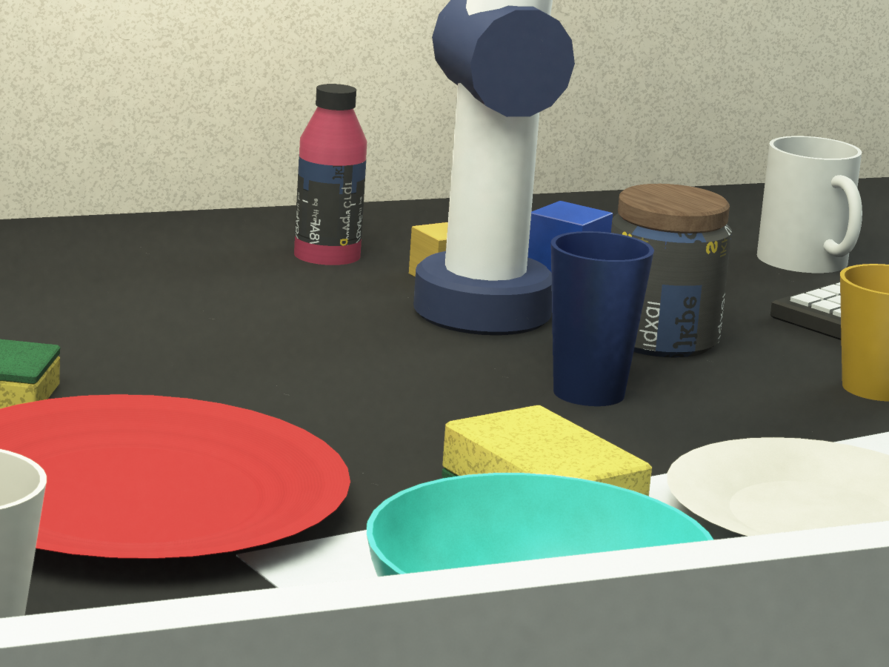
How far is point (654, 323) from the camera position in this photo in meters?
1.74

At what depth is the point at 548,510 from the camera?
1.35 meters

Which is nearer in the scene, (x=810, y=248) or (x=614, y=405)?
(x=614, y=405)

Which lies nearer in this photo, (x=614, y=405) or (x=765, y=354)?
(x=614, y=405)

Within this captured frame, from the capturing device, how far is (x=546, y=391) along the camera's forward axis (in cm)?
167.1

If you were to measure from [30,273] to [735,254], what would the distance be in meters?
0.56

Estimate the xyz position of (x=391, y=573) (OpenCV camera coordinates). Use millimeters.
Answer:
(-26, 116, 1222)

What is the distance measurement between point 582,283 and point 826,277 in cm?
40.4

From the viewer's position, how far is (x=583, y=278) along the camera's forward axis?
1616mm

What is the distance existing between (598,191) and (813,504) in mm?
700

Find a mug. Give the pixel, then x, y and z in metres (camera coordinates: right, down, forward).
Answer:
(810, 204), at (0.283, -0.099, 1.955)

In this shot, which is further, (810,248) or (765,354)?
(810,248)

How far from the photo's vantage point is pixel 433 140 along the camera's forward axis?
2084 millimetres

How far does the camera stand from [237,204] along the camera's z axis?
2034mm

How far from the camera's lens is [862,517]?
4.878 ft

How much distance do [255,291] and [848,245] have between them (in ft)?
1.51

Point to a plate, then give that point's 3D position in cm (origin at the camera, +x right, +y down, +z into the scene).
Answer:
(782, 485), at (20.4, 9.2, 152.8)

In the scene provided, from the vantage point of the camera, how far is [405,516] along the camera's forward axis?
1.31m

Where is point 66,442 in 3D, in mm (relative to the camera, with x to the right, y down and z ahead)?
(-225, 65, 1506)
